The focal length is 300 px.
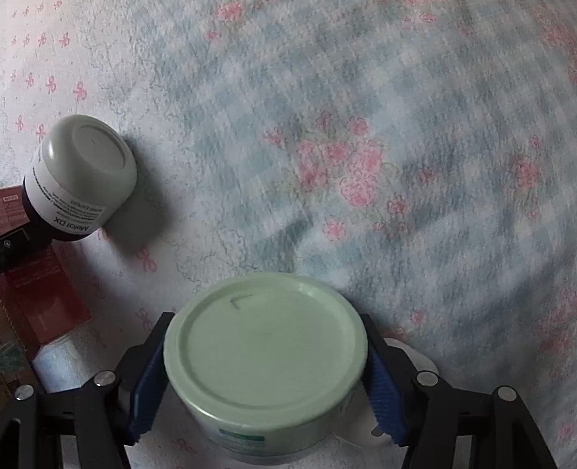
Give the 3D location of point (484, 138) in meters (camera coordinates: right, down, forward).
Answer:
(0.084, -0.041, 0.102)

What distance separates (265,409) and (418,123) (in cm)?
11.6

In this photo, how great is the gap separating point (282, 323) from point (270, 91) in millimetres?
95

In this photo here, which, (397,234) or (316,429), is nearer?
(316,429)

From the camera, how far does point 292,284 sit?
0.109 meters

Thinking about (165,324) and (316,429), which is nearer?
(316,429)

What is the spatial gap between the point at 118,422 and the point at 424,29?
18.0 cm

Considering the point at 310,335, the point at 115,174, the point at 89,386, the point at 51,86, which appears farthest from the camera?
the point at 51,86

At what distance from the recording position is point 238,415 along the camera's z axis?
0.069 m

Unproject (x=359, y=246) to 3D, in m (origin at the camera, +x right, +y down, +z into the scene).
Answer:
(0.029, 0.005, 0.120)

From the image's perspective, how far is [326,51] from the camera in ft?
0.367

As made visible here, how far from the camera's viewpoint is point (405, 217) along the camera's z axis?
0.114 m

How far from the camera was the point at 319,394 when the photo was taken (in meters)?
0.077

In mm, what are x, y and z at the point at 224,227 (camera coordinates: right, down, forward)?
(-28, -3, 131)

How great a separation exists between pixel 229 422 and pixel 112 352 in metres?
0.136

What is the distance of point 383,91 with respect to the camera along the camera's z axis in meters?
0.109

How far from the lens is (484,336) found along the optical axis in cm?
11.0

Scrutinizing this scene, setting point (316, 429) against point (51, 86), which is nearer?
point (316, 429)

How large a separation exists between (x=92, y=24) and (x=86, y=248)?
15.4 centimetres

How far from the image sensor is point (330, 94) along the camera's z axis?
0.375 feet

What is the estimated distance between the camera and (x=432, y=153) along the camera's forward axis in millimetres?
108

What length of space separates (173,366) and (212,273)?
0.199ft

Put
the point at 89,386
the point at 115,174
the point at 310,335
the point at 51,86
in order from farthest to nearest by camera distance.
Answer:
the point at 51,86, the point at 115,174, the point at 310,335, the point at 89,386
